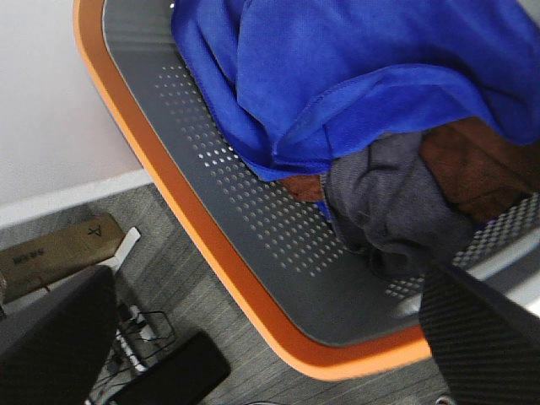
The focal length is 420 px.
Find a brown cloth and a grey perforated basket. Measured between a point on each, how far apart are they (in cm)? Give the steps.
Brown cloth: pixel (481, 165), depth ≈ 32.6 cm
Grey perforated basket: pixel (253, 228), depth ≈ 36.6 cm
Difference across the image ≈ 18.6 cm
Depth difference = 36.6 - 32.6 = 4.0 cm
Total distance = √(difference across the image² + depth difference²) = √(18.6² + 4.0²) = 19.0 cm
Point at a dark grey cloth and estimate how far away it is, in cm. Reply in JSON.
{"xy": [388, 203], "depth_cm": 35.6}
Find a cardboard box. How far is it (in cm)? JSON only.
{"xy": [60, 253], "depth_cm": 189.1}
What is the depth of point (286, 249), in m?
0.369
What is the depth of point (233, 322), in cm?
168.1
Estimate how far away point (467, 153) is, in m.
0.332
